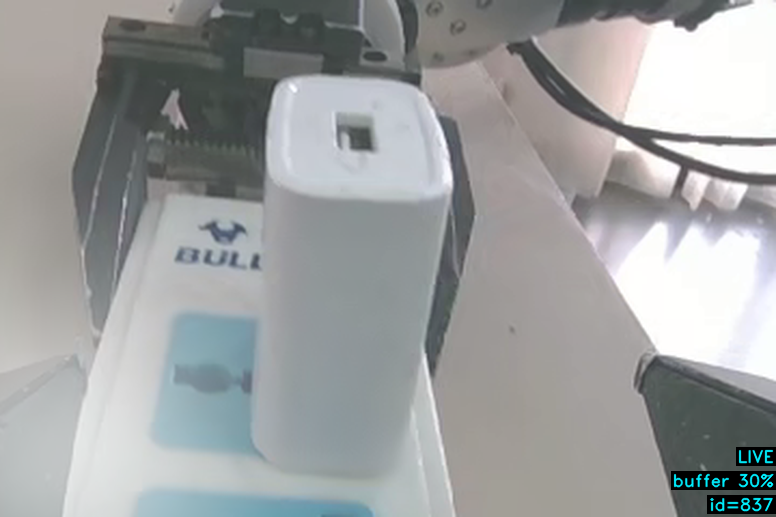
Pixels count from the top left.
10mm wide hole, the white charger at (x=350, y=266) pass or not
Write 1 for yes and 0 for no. 0
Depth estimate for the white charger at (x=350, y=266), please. The white charger at (x=350, y=266) lies at roughly 107mm from the camera.
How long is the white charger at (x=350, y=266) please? The maximum extent of the white charger at (x=350, y=266) is roughly 58mm.
